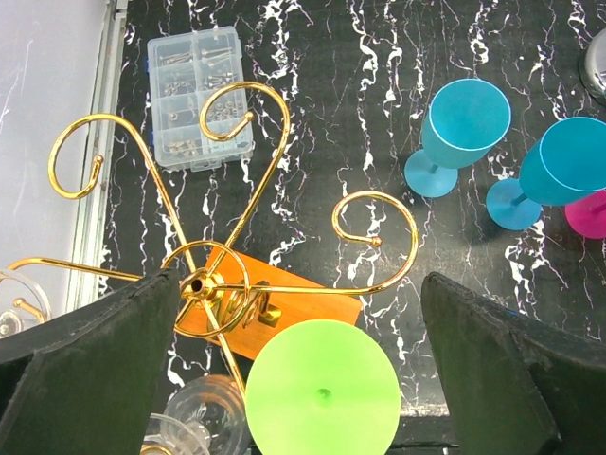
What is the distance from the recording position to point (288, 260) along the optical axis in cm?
56.2

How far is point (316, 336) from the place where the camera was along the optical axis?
0.668 ft

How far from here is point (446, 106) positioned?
1.512 feet

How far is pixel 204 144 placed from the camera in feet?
1.86

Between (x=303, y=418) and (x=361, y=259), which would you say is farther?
(x=361, y=259)

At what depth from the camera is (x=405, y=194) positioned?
22.66 inches

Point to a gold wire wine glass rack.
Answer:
(195, 284)

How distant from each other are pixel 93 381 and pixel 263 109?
1.869ft

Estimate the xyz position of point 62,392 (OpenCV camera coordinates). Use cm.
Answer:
(-4.6, 3.2, 7.8)

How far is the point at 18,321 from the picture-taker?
233 mm

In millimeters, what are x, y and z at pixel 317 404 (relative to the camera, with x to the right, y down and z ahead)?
(7, 86, 199)

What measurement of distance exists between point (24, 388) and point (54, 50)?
671 mm

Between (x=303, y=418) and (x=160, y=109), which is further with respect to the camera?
(x=160, y=109)

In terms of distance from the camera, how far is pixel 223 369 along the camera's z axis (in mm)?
532

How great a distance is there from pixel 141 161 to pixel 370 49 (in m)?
0.39

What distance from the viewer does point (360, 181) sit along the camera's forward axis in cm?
58.4

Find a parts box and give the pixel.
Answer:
(198, 95)

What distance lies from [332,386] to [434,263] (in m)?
0.39

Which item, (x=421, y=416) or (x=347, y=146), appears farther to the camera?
(x=347, y=146)
